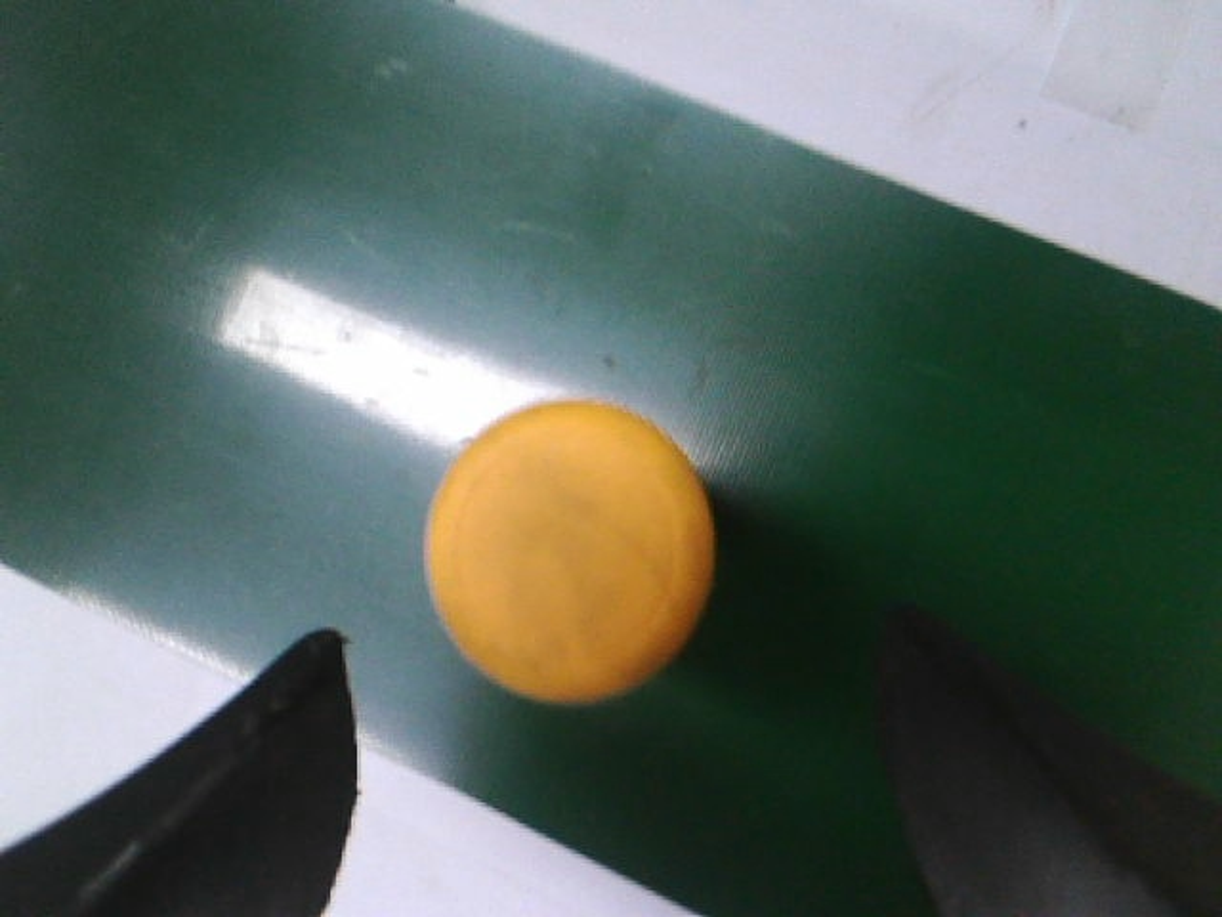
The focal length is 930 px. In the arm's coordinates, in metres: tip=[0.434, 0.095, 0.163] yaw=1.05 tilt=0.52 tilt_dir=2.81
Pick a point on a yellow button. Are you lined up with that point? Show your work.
Yellow button: at (569, 520)
Where the gripper would land: (624, 692)
Error right in the image: about -0.006 m
Error up in the image: about 0.022 m
Image right, in the arm's axes = (cos(yaw), sin(yaw)) = (cos(1.05), sin(1.05)) = (0.498, 0.867)
Image up, in the arm's axes = (-sin(yaw), cos(yaw)) = (-0.867, 0.498)
Move = error right * image right + error up * image up = -0.006 * (0.498, 0.867) + 0.022 * (-0.867, 0.498) = (-0.022, 0.006) m
Target = tip + move = (0.434, 0.095) + (-0.022, 0.006) = (0.412, 0.101) m
Distance to move = sqrt((-0.022)^2 + 0.006^2) = 0.023 m
Lined up (within 0.02 m)? 0.023 >= 0.02, so no
